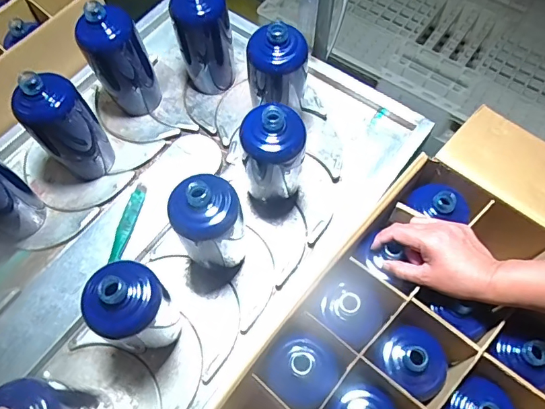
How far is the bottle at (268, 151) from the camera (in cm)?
58.9
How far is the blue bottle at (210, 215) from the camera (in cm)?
55.2
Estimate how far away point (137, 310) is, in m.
0.48
